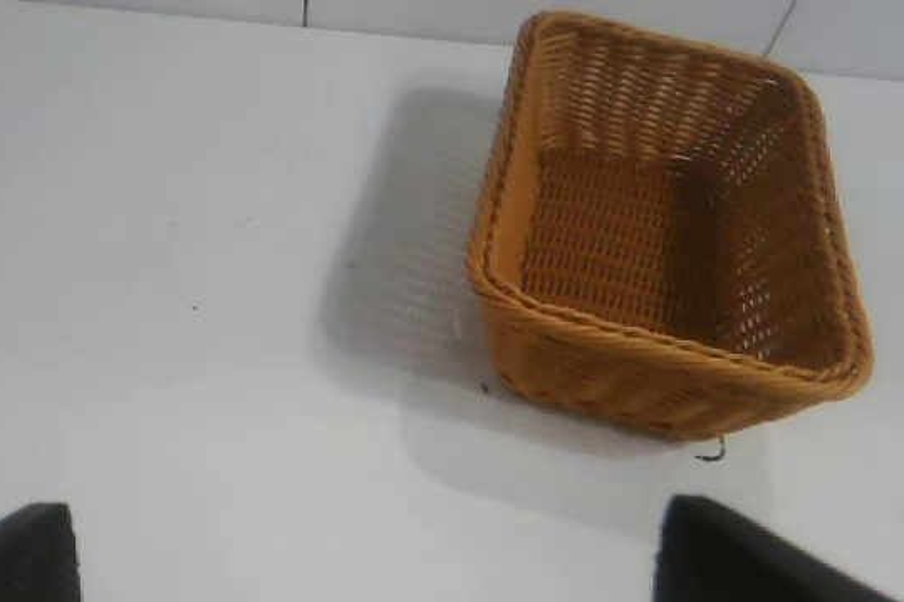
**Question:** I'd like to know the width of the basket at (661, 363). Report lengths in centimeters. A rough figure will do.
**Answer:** 19

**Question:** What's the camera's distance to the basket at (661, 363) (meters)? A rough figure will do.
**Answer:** 0.39

